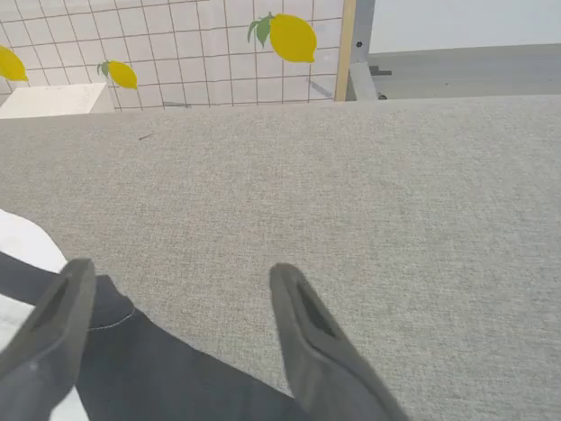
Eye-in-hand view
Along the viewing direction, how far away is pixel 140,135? About 34.3 centimetres.
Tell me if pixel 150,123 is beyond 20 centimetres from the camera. Yes
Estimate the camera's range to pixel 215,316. 22.0 centimetres.
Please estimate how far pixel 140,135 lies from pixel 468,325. About 25.3 centimetres apart.
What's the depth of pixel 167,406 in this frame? 18.1 centimetres from the camera.
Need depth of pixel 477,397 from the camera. Somewhere near 20.3 centimetres.
